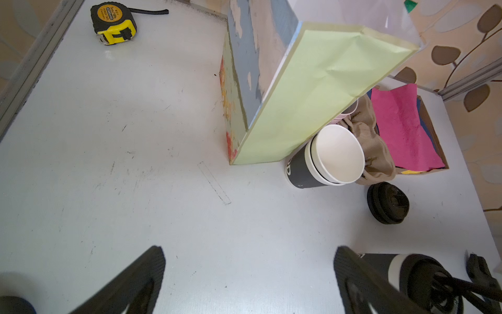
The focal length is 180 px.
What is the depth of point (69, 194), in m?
0.260
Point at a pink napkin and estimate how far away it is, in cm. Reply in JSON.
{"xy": [414, 154], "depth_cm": 41.9}
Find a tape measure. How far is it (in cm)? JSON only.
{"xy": [114, 23], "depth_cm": 32.8}
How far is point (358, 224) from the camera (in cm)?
37.8
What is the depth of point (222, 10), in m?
0.476
